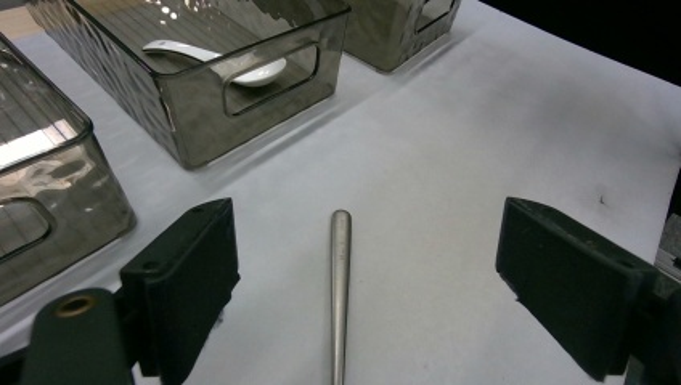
What's the depth to the surface at (137, 355)?
2.6 inches

Could you estimate how far the surface at (146, 50) is from the camera?
11.9 inches

How far does the surface at (224, 275) lie from the point of view of this shot?
3.5 inches

Work out how far the surface at (643, 305) is from the camera's viewpoint.
2.5 inches

How far is the surface at (623, 307) from me, looking through this camera?
2.5 inches

distance from camera to the surface at (530, 196)?
10.7 inches

Looking at this photo, what's the depth of the surface at (612, 212)?
10.7 inches

I want to know how far the surface at (224, 275) is from the surface at (530, 196).
10.1 inches

